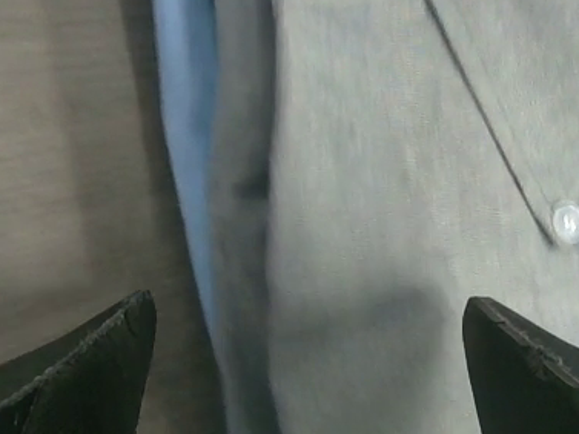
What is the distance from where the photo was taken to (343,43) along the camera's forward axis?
14.5 cm

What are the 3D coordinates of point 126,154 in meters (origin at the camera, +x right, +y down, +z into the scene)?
(-0.044, -0.017, 0.168)

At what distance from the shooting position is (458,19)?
0.16 metres

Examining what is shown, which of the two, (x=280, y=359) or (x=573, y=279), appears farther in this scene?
(x=573, y=279)

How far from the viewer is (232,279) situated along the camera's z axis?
0.14 m

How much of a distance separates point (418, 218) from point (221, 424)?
0.264ft

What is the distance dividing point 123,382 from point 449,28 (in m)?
0.12

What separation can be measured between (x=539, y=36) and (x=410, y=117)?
0.158 ft

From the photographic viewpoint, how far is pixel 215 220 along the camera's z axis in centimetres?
14.5

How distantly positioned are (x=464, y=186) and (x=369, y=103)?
1.40 inches

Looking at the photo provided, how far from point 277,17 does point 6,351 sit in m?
0.10

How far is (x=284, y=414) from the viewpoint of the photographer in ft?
0.44

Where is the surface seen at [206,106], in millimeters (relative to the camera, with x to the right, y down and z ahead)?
(-20, -27, 150)

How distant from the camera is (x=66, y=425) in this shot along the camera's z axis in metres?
0.10

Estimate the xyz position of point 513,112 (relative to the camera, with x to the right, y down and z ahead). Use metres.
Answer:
(0.063, -0.029, 0.166)

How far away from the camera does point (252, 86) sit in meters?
0.14

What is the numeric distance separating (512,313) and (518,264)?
0.141 feet

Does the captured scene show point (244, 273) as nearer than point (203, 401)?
Yes

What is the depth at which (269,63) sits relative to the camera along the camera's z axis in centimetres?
14.2

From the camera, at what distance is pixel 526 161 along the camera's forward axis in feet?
0.55

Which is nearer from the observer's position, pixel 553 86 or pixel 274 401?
pixel 274 401
